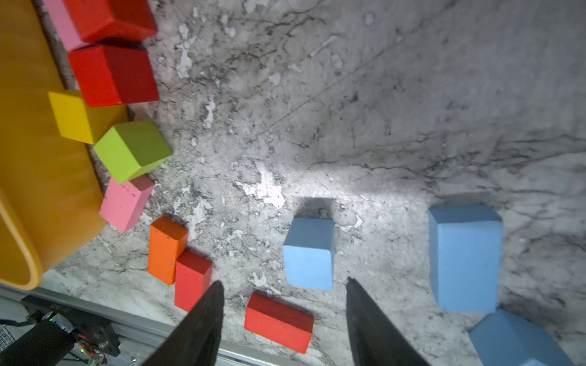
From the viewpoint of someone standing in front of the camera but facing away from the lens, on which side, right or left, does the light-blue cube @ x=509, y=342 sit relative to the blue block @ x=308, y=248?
right
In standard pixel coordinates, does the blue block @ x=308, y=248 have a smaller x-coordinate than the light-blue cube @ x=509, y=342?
yes
